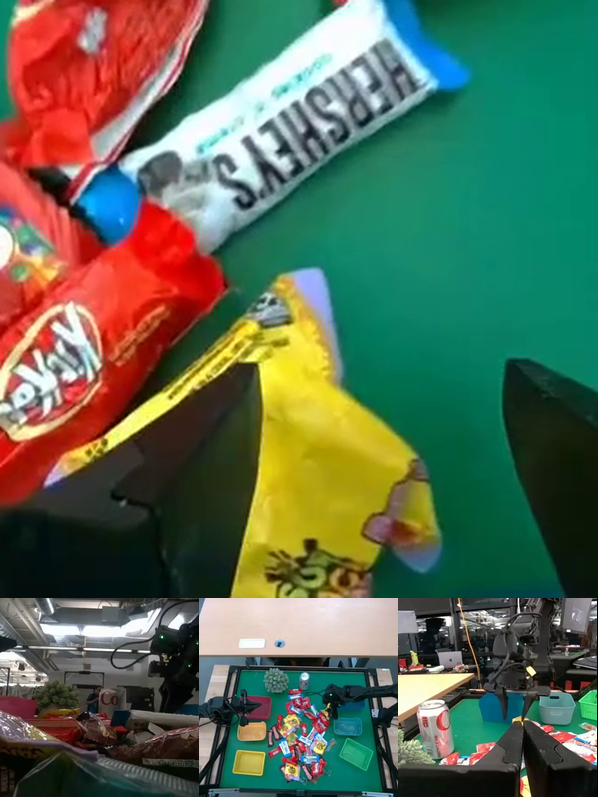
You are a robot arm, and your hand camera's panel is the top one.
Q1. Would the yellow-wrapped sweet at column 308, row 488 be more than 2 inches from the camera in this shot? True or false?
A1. True

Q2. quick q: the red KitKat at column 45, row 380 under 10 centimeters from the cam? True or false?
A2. False

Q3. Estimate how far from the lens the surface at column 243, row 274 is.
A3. Close to 14.2 centimeters.

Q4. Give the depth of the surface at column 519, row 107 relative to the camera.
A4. The camera is 14.3 centimeters from the surface at column 519, row 107.

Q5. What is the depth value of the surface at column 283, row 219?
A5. The camera is 14.3 centimeters from the surface at column 283, row 219.

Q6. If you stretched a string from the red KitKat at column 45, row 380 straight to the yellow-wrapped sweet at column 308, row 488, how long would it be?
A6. It's about 6.1 centimeters.

